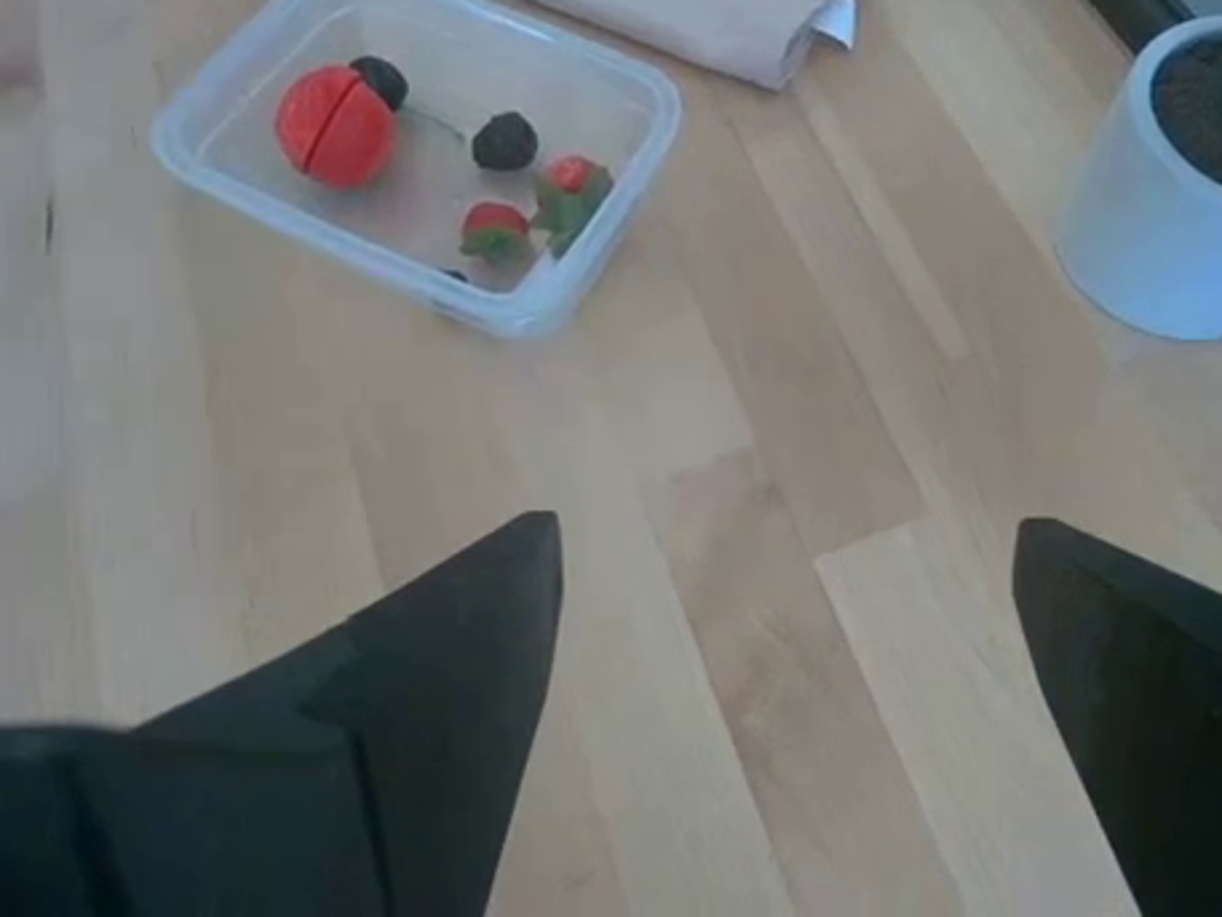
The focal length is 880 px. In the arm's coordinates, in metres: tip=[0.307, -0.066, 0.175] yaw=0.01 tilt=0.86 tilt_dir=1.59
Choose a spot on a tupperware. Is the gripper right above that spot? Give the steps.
Tupperware: at (418, 140)
Where the gripper would land: (752, 788)
Offset right in the image ≈ -0.138 m
Offset up in the image ≈ 0.256 m
Image right, in the arm's axes = (cos(yaw), sin(yaw)) = (cos(0.01), sin(0.01)) = (1.000, 0.010)
Image up, in the arm's axes = (-sin(yaw), cos(yaw)) = (-0.010, 1.000)
Move = offset right × image right + offset up × image up = -0.138 × (1.000, 0.010) + 0.256 × (-0.010, 1.000) = (-0.141, 0.255) m
Target = tip + move = (0.307, -0.066) + (-0.141, 0.255) = (0.166, 0.189) m
Distance to move = √((-0.141)² + 0.255²) = 0.291 m
Lined up (within 0.02 m)? 0.291 ≥ 0.02, so no
